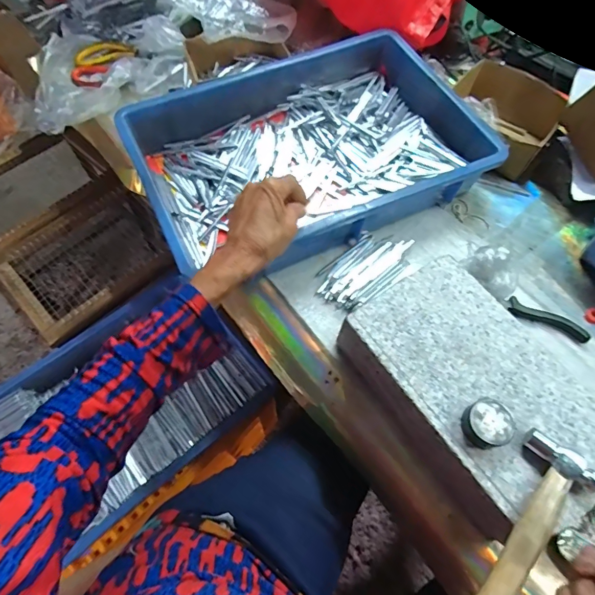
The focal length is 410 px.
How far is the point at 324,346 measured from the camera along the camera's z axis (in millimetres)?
474

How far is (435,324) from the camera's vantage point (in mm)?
406

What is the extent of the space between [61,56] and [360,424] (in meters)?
0.786

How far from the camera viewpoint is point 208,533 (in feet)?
1.341

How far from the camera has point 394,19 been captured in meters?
0.654

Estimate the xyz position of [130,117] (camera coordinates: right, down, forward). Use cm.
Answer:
(-22.1, -23.7, 54.1)

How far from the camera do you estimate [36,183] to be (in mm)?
1331

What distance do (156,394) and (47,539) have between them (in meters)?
0.122

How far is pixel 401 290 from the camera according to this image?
424 millimetres

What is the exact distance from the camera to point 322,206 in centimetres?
56.4

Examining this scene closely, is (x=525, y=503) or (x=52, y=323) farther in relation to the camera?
(x=52, y=323)

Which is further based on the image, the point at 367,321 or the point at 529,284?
the point at 529,284

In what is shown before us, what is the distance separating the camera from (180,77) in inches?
28.41

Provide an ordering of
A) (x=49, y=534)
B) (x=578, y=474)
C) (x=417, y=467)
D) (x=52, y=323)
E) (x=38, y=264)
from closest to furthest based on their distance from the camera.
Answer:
(x=49, y=534), (x=578, y=474), (x=417, y=467), (x=52, y=323), (x=38, y=264)

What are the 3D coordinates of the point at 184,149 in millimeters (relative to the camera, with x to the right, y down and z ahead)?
(-166, -217, 601)

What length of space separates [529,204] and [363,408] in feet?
1.271

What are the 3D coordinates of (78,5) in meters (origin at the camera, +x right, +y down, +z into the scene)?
(-0.398, -0.529, 0.743)

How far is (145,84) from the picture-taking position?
69.6cm

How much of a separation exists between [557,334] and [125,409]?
482mm

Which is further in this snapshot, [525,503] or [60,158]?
[60,158]

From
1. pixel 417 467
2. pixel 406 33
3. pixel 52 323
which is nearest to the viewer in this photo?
pixel 417 467

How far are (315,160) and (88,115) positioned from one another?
1.248ft

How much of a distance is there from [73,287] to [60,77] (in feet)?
1.918
